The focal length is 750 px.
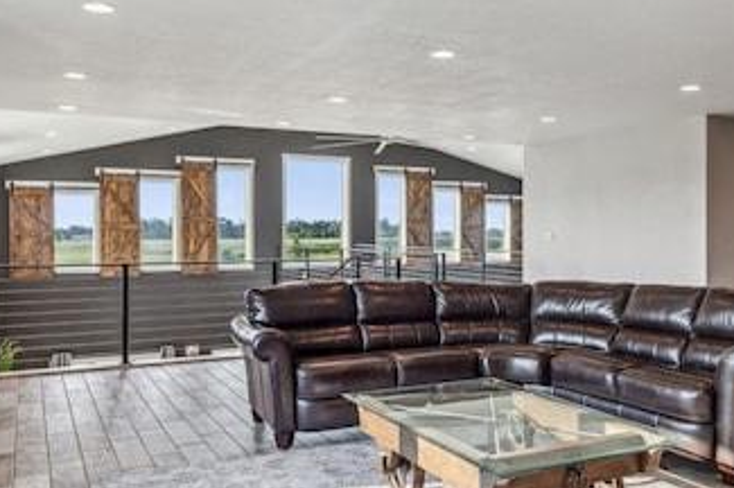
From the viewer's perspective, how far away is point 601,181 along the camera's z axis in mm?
8631

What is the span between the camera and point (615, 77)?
18.3ft

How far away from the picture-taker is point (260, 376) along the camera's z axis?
4448 millimetres

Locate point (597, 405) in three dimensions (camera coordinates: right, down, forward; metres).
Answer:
(1.34, 0.94, 4.23)

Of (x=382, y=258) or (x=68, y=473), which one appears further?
(x=382, y=258)

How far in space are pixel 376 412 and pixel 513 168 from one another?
11113mm

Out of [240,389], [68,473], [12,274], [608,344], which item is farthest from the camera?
[12,274]

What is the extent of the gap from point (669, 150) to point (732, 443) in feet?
15.9

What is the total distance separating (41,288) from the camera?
11.8 metres

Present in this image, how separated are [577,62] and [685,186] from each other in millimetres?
3017

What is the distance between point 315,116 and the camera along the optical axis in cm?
812

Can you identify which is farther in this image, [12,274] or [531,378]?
[12,274]

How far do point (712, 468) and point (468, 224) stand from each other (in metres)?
10.7

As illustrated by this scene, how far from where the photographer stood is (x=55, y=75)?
6.03 m

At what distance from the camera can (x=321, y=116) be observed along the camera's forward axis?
26.6 feet

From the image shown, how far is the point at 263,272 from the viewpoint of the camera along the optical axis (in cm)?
1258

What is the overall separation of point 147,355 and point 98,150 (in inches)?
130

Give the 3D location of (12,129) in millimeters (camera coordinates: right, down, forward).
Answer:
(-4162, -1361, 9299)

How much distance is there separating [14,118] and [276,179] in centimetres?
483

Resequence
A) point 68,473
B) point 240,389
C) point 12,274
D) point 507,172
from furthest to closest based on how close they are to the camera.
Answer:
point 507,172, point 12,274, point 240,389, point 68,473

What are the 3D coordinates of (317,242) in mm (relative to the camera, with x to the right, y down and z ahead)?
(-826, -26, 13175)

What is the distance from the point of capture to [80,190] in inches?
474

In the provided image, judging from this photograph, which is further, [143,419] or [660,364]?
[143,419]
